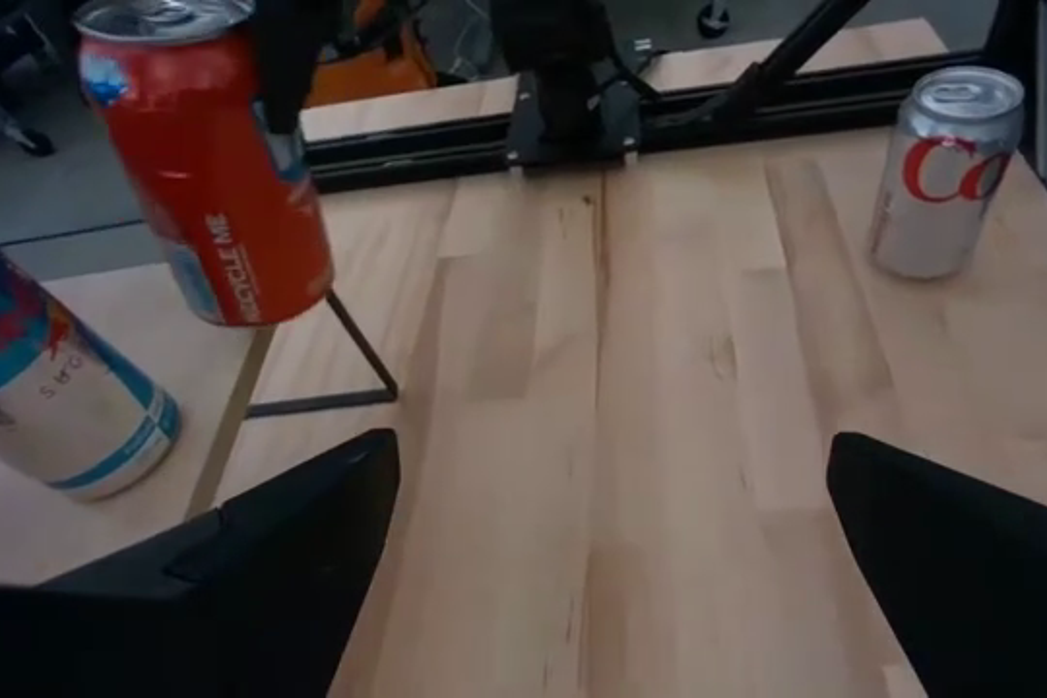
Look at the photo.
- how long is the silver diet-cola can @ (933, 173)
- 5.1 inches
